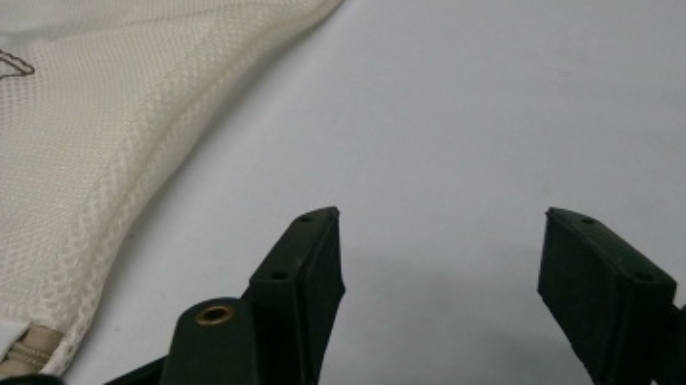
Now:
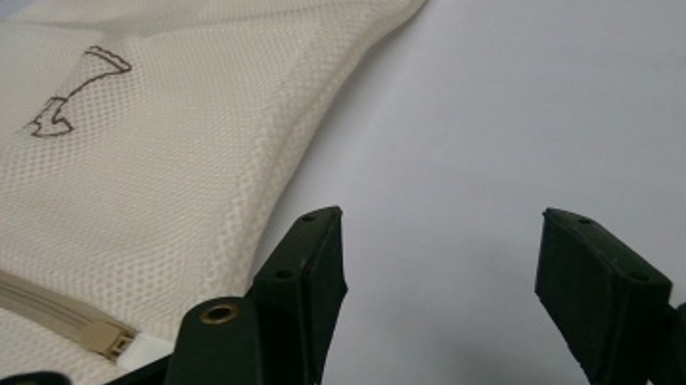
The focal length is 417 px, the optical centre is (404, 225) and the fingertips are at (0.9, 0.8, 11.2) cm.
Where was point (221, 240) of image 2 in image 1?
[84, 228]
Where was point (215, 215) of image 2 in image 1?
[87, 202]
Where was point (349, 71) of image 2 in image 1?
[246, 66]
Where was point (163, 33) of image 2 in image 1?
[71, 37]
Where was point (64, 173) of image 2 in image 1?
out of view
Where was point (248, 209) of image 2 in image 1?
[116, 193]
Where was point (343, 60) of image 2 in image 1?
[238, 54]
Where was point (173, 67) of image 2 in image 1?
[78, 69]
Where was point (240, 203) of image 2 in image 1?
[110, 185]
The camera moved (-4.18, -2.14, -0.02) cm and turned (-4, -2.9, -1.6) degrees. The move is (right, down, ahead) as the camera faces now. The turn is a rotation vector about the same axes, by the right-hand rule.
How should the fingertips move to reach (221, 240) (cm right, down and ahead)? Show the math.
Same point in image 1: (84, 228)
Lens distortion: small
Without the rotation = (84, 228) rotated by (4, 2.9, 1.6) degrees = (116, 191)
Shift in x = 116 − 221 = -105 px
Pixels from centre = 116 − 404 = -288 px
Depth = (focal length × move right − pixels from centre × move ahead) ÷ shift = (417 × (-4.18) − (-288) × (-0.02)) ÷ (-105) = (-1743.06 − 5.76) ÷ (-105) = -1748.82 ÷ (-105) = 16.7 cm
Right of the camera = (x − centre x) × depth ÷ focal length = (221 − 404) × 16.7 ÷ 417 = -7.3 cm
Down from the camera = (y − centre y) × depth ÷ focal length = (240 − 225) × 16.7 ÷ 417 = 0.6 cm
From the fingertips = (right, down, depth) − fingertips = (-7.3, 0.6, 16.7) − (0.9, 0.8, 11.2) = (-8.2, -0.2, 5.5) cm
Between the fingers? no
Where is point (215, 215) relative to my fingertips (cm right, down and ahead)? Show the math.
Same point in image 1: (87, 202)
Lens distortion: small
Without the rotation = (87, 202) rotated by (4, 2.9, 1.6) degrees = (118, 166)
Shift in x = 118 − 215 = -97 px
Pixels from centre = 118 − 404 = -286 px
Depth = (focal length × move right − pixels from centre × move ahead) ÷ shift = (417 × (-4.18) − (-286) × (-0.02)) ÷ (-97) = (-1743.06 − 5.72) ÷ (-97) = -1748.78 ÷ (-97) = 18.0 cm
Right of the camera = (x − centre x) × depth ÷ focal length = (215 − 404) × 18.0 ÷ 417 = -8.2 cm
Down from the camera = (y − centre y) × depth ÷ focal length = (215 − 225) × 18.0 ÷ 417 = -0.4 cm
From the fingertips = (right, down, depth) − fingertips = (-8.2, -0.4, 18.0) − (0.9, 0.8, 11.2) = (-9.1, -1.2, 6.8) cm
Between the fingers? no
